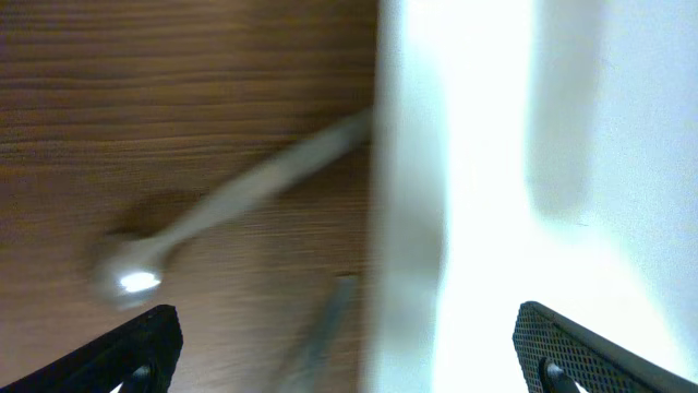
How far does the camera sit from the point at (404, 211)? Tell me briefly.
From where the picture was taken, the point at (404, 211) is about 13.6 cm away.
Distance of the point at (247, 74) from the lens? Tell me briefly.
The point at (247, 74) appears at a camera distance of 13.4 cm.
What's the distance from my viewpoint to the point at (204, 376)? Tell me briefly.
The distance from the camera to the point at (204, 376) is 14.1 cm.
